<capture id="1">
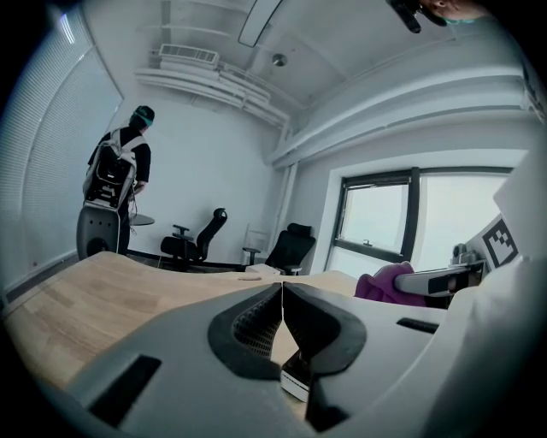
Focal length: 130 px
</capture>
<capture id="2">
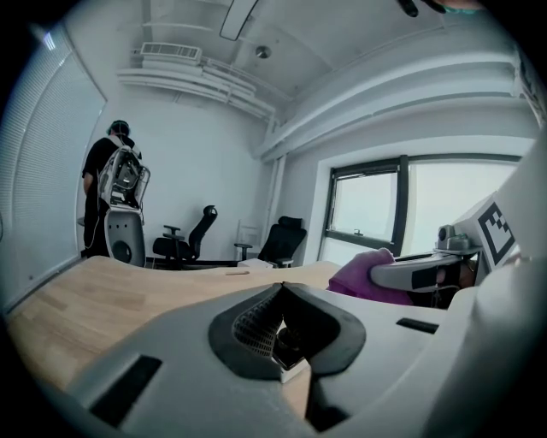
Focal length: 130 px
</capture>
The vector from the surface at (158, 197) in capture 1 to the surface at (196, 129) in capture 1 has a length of 1.21 m.
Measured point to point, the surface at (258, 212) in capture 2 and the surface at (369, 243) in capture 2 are 1.76 m apart.
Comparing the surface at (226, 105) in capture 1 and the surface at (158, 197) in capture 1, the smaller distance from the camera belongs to the surface at (158, 197) in capture 1.
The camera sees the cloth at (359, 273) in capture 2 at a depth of 0.14 m.
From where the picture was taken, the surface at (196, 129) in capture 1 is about 1.61 m away.
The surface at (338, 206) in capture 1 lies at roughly 1.62 m from the camera.
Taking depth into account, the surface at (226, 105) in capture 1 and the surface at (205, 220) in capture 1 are 2.07 m apart.
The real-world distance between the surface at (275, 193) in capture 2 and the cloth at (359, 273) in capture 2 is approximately 1.87 m.
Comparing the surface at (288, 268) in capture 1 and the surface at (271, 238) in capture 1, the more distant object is the surface at (271, 238) in capture 1.
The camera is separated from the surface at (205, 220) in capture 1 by 1.82 m.
